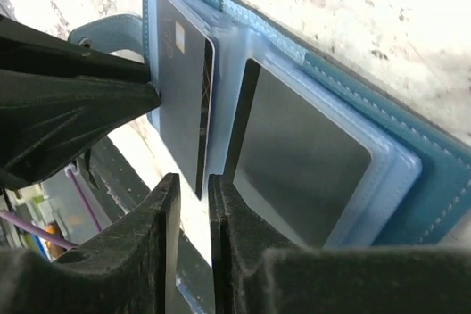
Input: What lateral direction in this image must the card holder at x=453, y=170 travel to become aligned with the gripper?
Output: left
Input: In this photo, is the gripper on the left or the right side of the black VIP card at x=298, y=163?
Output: left
